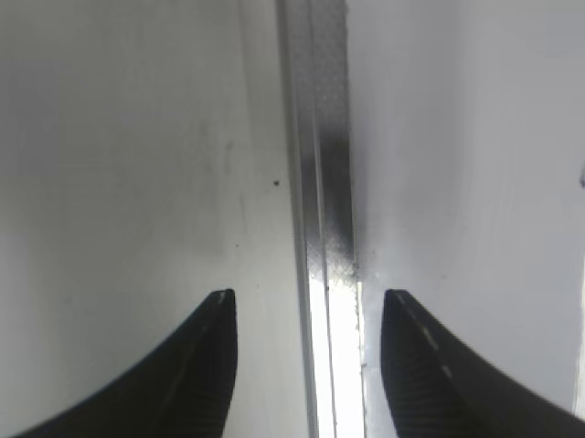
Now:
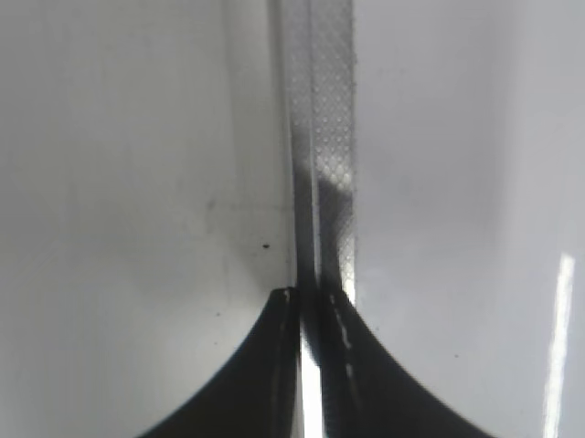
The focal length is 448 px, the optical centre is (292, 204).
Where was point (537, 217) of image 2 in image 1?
[504, 164]
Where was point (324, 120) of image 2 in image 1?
[322, 81]
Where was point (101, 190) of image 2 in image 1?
[143, 141]
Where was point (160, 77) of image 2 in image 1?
[190, 48]
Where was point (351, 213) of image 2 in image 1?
[346, 159]
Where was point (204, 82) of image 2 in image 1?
[225, 51]
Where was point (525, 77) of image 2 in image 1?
[486, 44]
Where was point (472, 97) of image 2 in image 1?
[443, 61]
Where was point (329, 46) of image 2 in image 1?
[325, 20]
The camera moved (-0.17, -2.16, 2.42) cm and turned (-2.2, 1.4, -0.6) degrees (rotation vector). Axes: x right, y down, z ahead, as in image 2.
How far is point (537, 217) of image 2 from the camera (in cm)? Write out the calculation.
Same point in image 1: (504, 164)
Lens distortion: small
Without the rotation = (504, 164) rotated by (2.2, -1.4, 0.6) degrees = (492, 149)
Parallax in y = 149 - 217 = -68 px
Pixels from centre = 149 - 204 = -55 px
Depth = (focal length * move down - pixels from centre * move ahead) / parallax = (448 * (-2.16) - (-55) * 2.42) / (-68) = (-967.68 - (-133.1)) / (-68) = -834.58 / (-68) = 12.3 cm
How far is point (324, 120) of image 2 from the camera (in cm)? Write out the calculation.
Same point in image 1: (322, 81)
Lens distortion: small
Without the rotation = (322, 81) rotated by (2.2, -1.4, 0.6) degrees = (313, 63)
Parallax in y = 63 - 120 = -57 px
Pixels from centre = 63 - 204 = -141 px
Depth = (focal length * move down - pixels from centre * move ahead) / parallax = (448 * (-2.16) - (-141) * 2.42) / (-57) = (-967.68 - (-341.22)) / (-57) = -626.46 / (-57) = 11.0 cm
